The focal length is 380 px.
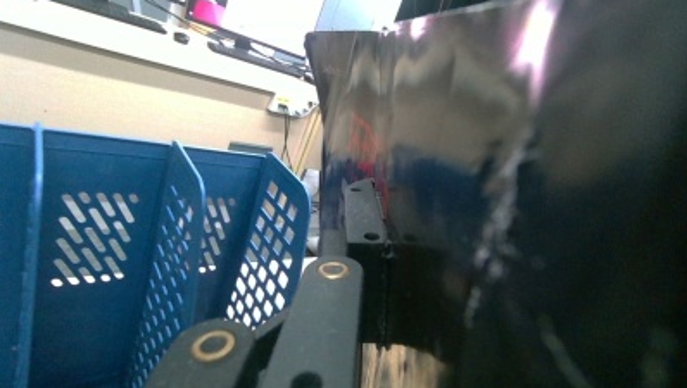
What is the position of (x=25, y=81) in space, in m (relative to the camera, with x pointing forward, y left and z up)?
(1.179, 1.008, 0.355)

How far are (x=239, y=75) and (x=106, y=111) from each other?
1.646 feet

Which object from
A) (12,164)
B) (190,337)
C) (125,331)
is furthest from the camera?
(125,331)

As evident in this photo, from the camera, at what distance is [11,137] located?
230 mm

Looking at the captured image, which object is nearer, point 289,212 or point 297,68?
point 289,212

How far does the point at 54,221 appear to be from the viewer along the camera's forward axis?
0.27 m

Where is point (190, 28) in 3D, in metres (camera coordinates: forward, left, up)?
(1.718, 0.706, 0.766)

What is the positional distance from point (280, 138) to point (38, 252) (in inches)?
60.35

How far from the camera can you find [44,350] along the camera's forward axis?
31.9cm

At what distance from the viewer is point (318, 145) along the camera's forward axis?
1912 mm

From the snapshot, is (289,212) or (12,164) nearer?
(12,164)

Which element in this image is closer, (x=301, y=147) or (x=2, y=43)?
(x=2, y=43)

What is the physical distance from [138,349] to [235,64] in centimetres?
139.7

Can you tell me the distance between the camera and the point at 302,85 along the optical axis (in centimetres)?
169.7

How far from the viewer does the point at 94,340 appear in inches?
13.25

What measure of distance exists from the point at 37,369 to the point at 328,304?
15.56 inches

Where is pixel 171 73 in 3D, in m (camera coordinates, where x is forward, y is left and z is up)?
(1.384, 0.638, 0.449)

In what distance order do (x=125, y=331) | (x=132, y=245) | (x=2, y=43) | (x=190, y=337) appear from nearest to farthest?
(x=190, y=337)
(x=132, y=245)
(x=125, y=331)
(x=2, y=43)

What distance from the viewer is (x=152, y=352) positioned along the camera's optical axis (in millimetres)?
305

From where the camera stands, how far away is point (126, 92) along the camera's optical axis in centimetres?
134.1

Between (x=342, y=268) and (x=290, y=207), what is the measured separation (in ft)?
0.79

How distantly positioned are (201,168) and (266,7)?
69.45 inches

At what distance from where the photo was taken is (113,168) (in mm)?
275
